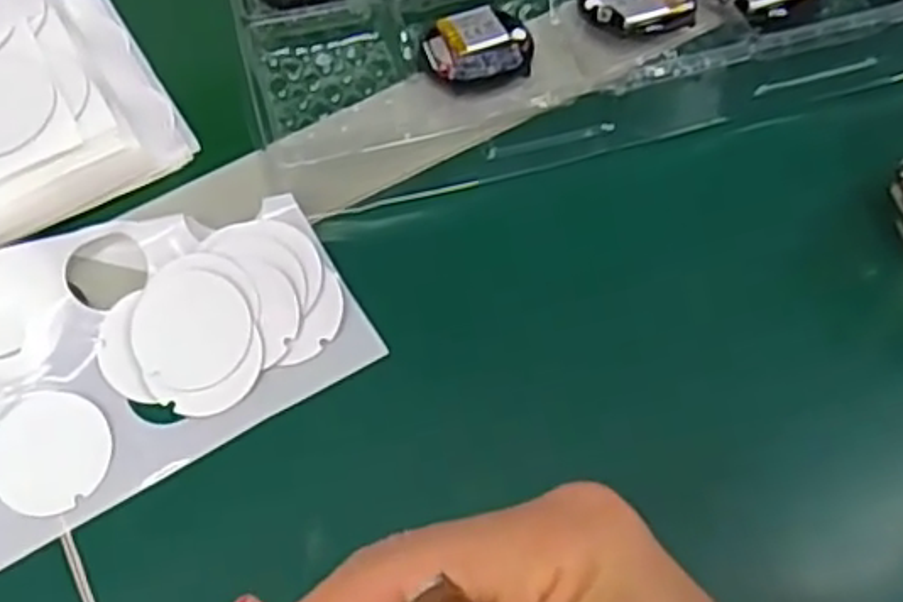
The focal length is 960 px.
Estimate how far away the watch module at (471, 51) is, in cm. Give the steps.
Edge pixels: (421, 46), (534, 46)
Real span ≈ 4.4 cm
Apparent span = 534 - 421 = 113 px
Distance from the camera = focal length · real span / apparent span = 960 · 4.4 / 113 = 37.4 cm
